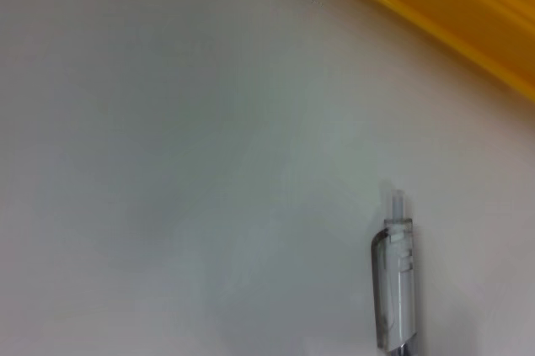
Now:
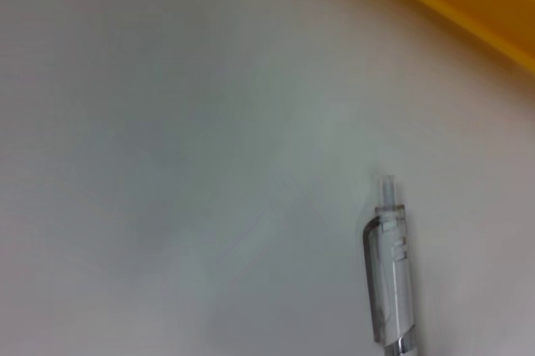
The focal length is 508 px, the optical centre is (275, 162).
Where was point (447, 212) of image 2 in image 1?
[452, 227]
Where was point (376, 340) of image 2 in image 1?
[378, 345]
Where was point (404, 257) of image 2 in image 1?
[410, 268]
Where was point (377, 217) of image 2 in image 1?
[386, 229]
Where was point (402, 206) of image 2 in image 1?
[410, 220]
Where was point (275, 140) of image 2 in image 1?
[291, 151]
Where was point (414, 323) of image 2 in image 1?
[416, 331]
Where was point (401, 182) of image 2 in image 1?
[409, 196]
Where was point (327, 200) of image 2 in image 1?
[338, 211]
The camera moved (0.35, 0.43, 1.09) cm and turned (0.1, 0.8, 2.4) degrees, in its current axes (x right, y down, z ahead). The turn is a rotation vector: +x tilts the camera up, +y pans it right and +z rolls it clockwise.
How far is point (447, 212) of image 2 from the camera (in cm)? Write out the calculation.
Same point in image 1: (452, 227)
Lens distortion: small
With the camera's turn undone = (452, 227) rotated by (-0.1, -0.8, -2.4) degrees = (447, 220)
Parallax in y = 220 − 212 = 8 px, too small to triangulate
Depth ≈ 19.3 cm
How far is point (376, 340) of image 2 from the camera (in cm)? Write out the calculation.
Same point in image 1: (378, 345)
Lens distortion: small
With the camera's turn undone = (378, 345) rotated by (-0.1, -0.8, -2.4) degrees = (378, 341)
Parallax in x = 378 − 376 = 2 px, too small to triangulate
Depth ≈ 18.5 cm
